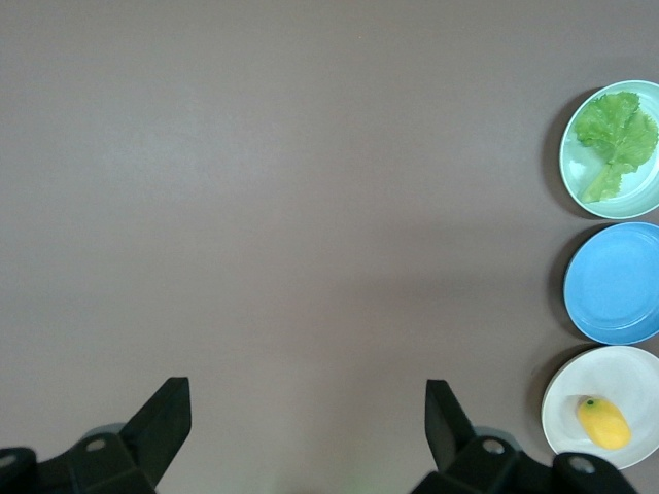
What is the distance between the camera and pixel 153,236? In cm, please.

Looks like 60.7 centimetres.

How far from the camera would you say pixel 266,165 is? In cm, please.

That's 59.4 centimetres.

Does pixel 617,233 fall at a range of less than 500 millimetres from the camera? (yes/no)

No

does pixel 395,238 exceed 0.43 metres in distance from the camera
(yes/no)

Yes

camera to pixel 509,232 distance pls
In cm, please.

That's 62.3 centimetres.

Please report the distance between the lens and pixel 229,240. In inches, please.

Somewhere near 24.1 inches.

